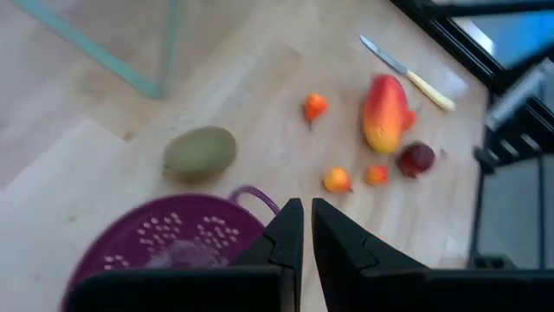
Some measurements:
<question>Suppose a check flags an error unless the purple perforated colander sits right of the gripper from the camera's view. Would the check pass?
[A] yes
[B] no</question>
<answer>[B]</answer>
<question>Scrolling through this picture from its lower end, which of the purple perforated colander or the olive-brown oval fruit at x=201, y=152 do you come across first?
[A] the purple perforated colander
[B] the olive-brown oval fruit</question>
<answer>[A]</answer>
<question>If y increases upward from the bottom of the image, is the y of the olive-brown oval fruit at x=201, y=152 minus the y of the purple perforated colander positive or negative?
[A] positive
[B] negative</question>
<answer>[A]</answer>
